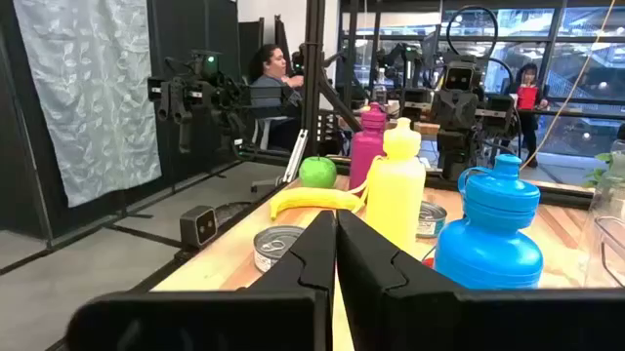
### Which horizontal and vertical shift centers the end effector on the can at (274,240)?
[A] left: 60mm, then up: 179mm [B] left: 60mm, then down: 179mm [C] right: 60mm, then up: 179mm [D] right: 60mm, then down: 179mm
[B] left: 60mm, then down: 179mm

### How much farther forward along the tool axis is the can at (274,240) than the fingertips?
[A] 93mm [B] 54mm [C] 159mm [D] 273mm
[D] 273mm

